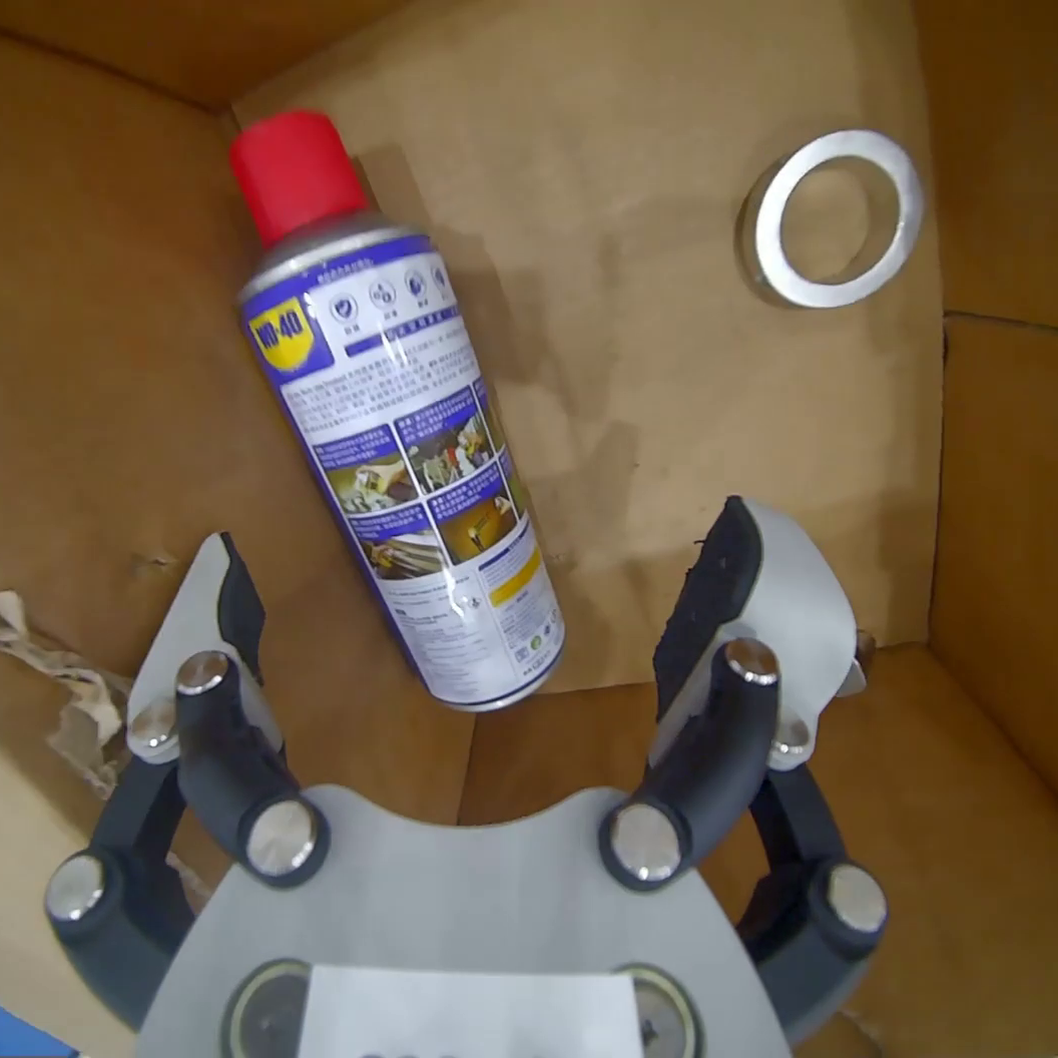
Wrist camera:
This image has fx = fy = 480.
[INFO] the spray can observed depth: 14 centimeters
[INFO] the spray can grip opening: 6 centimeters
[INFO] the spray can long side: 20 centimeters
